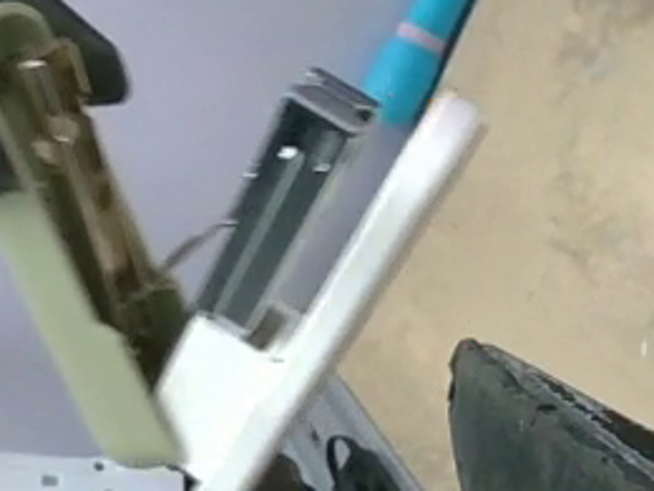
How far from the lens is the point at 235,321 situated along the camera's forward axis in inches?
8.29

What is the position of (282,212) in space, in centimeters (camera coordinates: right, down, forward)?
(-0.9, -0.6, 20.0)

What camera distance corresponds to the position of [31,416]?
0.83m

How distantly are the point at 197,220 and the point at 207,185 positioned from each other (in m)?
0.03

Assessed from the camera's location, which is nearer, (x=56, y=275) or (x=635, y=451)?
(x=635, y=451)

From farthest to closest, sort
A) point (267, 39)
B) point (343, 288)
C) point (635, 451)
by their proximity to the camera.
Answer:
point (267, 39), point (343, 288), point (635, 451)

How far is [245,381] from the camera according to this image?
0.21 metres

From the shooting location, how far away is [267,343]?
212 millimetres

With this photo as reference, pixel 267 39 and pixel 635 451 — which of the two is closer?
pixel 635 451

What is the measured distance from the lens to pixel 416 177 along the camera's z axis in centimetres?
18.4

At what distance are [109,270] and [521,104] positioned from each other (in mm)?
493

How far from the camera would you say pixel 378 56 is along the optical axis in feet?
2.67

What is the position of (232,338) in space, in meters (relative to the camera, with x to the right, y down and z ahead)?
(-0.019, 0.018, 0.211)

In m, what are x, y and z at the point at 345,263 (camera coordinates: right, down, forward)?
(0.002, 0.003, 0.196)

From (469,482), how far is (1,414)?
2.405 feet

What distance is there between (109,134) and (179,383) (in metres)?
0.57

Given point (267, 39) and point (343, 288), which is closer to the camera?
point (343, 288)

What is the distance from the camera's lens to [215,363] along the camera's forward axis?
0.703 ft

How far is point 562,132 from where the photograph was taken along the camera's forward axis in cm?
63.4

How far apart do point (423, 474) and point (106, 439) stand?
44.0 cm

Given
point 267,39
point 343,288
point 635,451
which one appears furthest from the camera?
point 267,39

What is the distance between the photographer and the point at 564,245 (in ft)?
1.98

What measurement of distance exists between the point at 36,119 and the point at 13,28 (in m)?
0.02
